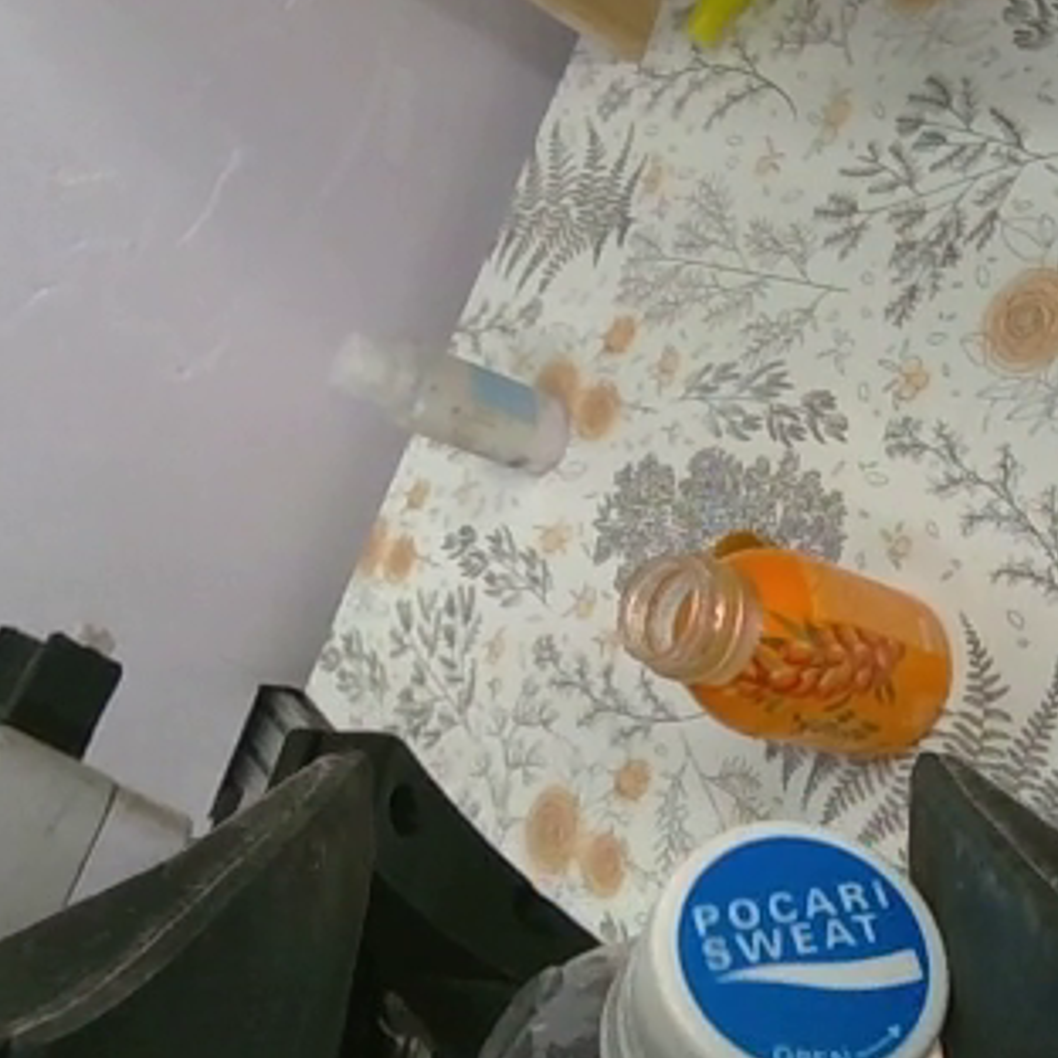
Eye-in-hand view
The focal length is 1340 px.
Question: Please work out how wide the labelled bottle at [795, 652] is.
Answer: 59 mm

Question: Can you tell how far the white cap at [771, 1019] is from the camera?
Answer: 115 mm

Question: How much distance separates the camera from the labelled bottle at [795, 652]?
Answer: 418 mm

